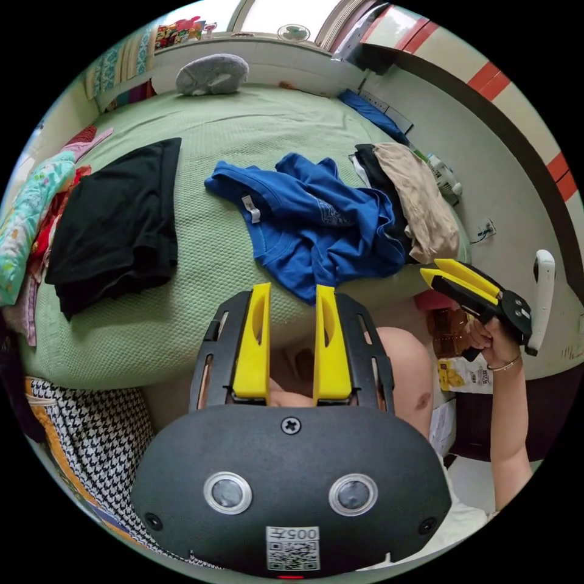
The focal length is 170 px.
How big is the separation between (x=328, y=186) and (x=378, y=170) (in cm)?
27.1

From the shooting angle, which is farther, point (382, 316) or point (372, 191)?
point (382, 316)

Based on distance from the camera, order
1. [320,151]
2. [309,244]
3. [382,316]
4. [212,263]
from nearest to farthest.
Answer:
[212,263]
[309,244]
[320,151]
[382,316]

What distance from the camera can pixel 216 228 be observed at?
0.346 metres

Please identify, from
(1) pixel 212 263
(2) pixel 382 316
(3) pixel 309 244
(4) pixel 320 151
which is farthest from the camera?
(2) pixel 382 316

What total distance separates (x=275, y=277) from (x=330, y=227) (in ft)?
0.605

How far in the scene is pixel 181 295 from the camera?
0.304 metres

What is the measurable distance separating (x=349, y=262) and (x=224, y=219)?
0.305 m

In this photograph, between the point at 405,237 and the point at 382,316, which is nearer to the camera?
the point at 405,237

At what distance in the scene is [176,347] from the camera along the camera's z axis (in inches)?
11.41

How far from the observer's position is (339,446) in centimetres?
4.2

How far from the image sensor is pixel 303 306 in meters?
0.373

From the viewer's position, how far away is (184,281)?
309 mm

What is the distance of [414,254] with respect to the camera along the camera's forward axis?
0.410 metres

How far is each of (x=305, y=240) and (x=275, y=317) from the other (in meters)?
0.189

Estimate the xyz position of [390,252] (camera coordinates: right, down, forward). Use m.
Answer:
(0.234, -0.106, 0.369)

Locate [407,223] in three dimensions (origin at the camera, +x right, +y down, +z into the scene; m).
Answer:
(0.338, -0.217, 0.417)

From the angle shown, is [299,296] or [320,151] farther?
[320,151]

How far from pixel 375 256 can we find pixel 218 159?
20.67 inches

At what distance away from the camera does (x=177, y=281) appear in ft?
1.000

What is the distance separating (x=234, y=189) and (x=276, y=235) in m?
0.158

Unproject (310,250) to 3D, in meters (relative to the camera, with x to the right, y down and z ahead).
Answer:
(0.038, -0.104, 0.382)

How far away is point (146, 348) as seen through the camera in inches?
10.36
